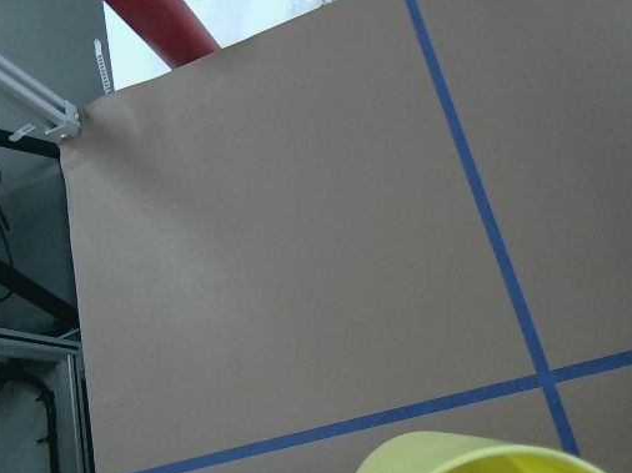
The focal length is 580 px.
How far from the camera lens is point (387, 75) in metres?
0.545

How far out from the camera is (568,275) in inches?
17.54

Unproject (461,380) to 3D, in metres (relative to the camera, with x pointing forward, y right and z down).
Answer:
(0.447, 0.113, 0.112)

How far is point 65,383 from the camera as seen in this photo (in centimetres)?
139.4

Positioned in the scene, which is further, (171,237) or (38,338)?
(38,338)

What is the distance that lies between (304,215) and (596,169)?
24.4 centimetres

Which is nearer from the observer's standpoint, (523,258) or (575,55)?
(523,258)

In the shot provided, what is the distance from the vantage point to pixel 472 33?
1.741 ft

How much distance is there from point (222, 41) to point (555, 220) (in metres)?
0.476

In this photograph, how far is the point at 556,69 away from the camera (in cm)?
49.6

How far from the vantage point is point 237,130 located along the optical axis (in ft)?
1.898

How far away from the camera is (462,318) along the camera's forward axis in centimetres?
46.0

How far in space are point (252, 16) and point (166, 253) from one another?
34.9cm

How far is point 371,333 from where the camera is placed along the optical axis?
47.9cm

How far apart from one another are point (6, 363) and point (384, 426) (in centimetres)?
131.1

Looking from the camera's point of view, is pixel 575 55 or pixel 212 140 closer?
pixel 575 55

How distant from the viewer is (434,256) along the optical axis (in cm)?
48.2

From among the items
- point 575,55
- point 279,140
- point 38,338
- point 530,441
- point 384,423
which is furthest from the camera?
point 38,338

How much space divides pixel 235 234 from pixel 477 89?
25.3 cm

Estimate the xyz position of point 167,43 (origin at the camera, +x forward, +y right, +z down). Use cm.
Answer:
(64.7, -16.3, -21.2)

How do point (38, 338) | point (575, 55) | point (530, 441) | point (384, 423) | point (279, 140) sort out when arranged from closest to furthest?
point (530, 441)
point (384, 423)
point (575, 55)
point (279, 140)
point (38, 338)

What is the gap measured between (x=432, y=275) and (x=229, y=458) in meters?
0.231

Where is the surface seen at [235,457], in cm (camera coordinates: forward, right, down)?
(48.3, -6.8, 18.7)
